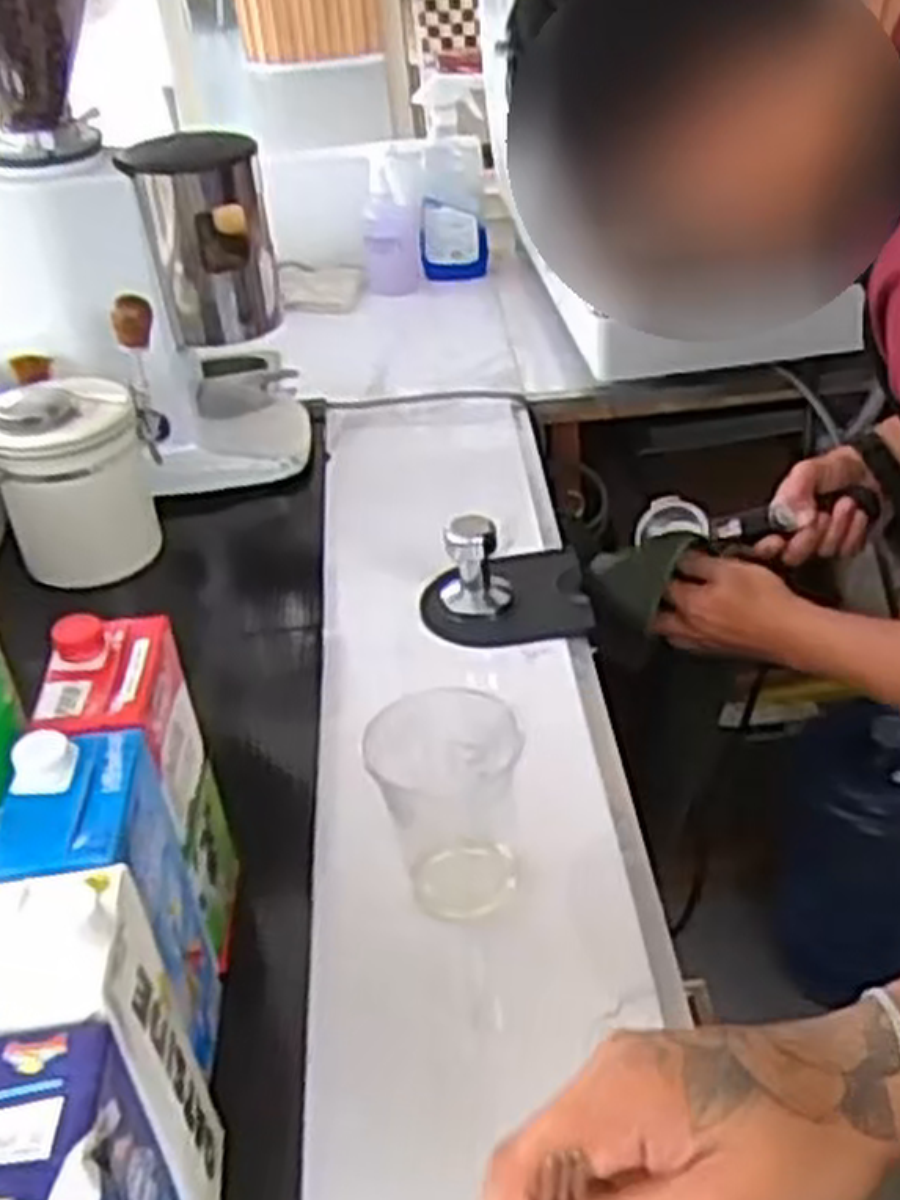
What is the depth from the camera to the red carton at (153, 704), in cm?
71.4
